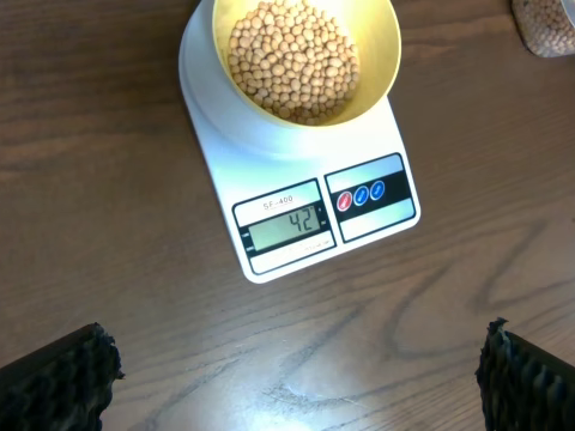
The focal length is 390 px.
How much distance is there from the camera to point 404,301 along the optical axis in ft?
1.060

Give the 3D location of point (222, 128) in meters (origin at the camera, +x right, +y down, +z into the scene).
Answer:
(-0.044, -0.059, 0.264)

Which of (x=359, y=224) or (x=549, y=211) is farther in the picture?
(x=549, y=211)

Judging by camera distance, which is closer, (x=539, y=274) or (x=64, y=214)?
(x=64, y=214)

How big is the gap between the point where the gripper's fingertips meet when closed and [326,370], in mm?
231

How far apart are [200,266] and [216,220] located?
0.036 meters

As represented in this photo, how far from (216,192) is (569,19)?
0.324 metres

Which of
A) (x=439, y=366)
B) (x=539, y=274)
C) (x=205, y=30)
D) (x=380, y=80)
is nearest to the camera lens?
(x=205, y=30)

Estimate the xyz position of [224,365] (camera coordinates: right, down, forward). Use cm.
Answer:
(-4.7, 11.2, 29.2)

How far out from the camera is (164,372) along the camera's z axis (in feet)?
0.932

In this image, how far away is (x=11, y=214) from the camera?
0.894 ft

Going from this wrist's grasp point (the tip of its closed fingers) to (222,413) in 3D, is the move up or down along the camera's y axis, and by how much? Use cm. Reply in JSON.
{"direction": "down", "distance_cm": 11.4}

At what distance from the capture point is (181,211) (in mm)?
294

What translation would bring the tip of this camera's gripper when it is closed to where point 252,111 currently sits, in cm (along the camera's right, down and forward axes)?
(-2.3, -9.4, 13.4)

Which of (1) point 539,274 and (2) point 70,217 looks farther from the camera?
(1) point 539,274

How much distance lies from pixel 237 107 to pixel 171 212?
0.335 feet

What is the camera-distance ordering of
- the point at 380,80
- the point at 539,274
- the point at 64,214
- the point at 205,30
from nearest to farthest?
the point at 205,30 < the point at 380,80 < the point at 64,214 < the point at 539,274

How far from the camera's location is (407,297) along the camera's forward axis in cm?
32.4

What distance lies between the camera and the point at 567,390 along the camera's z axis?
68mm

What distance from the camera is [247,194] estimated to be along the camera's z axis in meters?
0.282

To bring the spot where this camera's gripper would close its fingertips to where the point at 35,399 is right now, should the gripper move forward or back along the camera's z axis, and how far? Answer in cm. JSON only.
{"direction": "back", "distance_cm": 2.3}

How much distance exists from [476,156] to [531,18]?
13.8cm

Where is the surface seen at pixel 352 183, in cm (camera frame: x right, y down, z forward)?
(5.1, -2.5, 30.0)

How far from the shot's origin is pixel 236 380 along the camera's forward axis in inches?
11.54

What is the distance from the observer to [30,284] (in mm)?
272

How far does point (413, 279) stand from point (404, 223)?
52 millimetres

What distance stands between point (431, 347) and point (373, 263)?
8.9 centimetres
